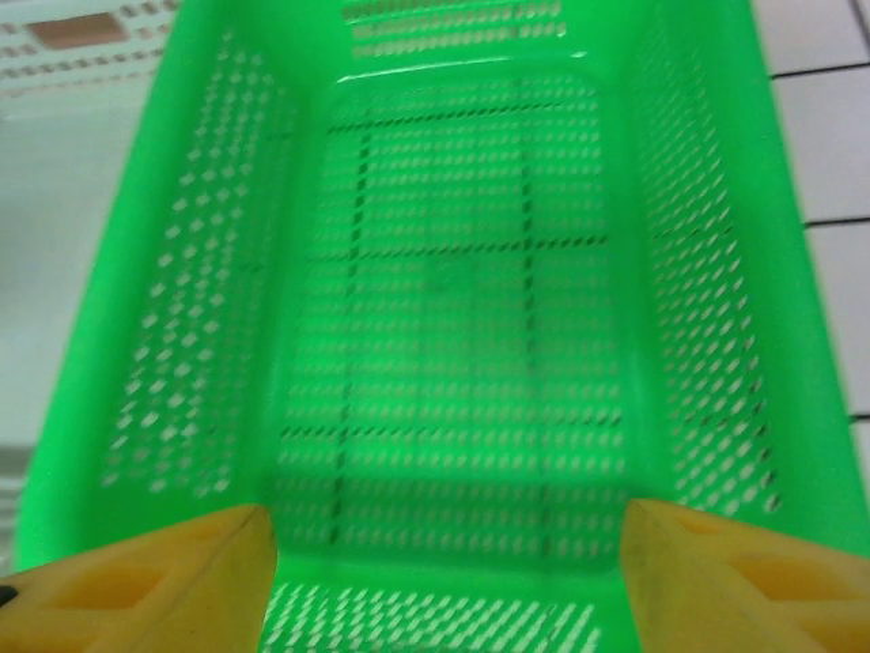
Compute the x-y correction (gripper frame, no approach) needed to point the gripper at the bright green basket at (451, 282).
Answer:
Right by 0.007 metres, then down by 0.034 metres.
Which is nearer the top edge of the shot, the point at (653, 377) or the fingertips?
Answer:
The point at (653, 377).
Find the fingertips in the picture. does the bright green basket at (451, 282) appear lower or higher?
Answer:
Higher.
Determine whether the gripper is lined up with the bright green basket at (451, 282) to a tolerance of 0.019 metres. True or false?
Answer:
False.
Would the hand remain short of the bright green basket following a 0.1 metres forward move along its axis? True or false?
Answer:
True.
